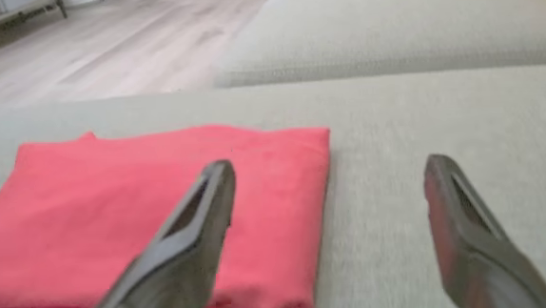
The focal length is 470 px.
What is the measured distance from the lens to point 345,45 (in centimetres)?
64.1

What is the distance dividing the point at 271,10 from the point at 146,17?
2.060 meters

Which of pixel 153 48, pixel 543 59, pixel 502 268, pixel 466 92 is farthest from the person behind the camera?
pixel 153 48

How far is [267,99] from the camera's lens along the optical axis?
0.440 meters

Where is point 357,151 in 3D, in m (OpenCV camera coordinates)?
(0.058, -0.002, 0.320)

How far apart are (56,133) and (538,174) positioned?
1.345ft

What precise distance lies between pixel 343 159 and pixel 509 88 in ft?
0.561

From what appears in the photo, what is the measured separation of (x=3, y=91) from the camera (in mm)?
1952

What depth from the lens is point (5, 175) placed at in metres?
0.395

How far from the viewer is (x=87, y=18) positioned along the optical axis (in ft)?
9.827

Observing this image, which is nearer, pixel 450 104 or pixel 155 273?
pixel 155 273

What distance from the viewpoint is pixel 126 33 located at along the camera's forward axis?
8.092 ft

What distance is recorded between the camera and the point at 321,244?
0.250m

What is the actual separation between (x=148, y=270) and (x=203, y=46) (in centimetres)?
204.3

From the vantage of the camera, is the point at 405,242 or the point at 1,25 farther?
the point at 1,25

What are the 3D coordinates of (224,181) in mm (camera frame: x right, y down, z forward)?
(-10, 6, 105)

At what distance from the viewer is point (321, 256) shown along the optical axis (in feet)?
0.800

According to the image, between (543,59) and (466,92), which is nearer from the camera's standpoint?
(466,92)

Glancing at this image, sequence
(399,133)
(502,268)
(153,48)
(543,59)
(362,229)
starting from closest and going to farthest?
(502,268) < (362,229) < (399,133) < (543,59) < (153,48)

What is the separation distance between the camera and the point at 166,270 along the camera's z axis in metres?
0.081

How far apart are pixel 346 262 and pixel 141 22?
265.6cm

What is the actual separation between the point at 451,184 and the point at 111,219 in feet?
0.669

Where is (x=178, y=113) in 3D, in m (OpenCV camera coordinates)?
(-0.087, -0.038, 0.450)
